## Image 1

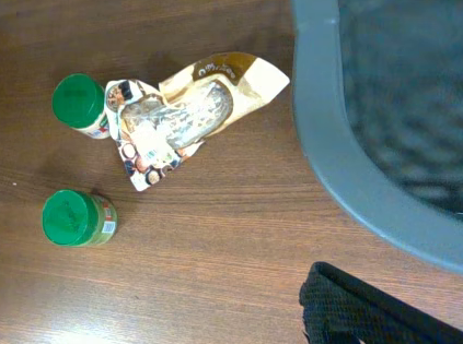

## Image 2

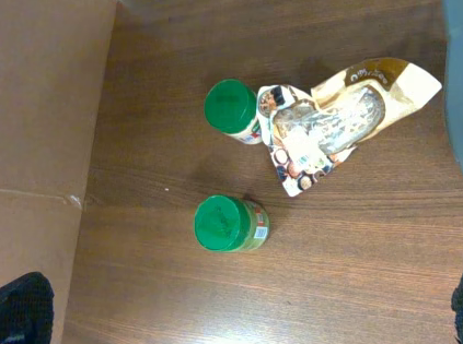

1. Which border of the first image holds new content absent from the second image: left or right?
right
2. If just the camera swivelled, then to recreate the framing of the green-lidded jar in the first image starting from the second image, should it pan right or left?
right
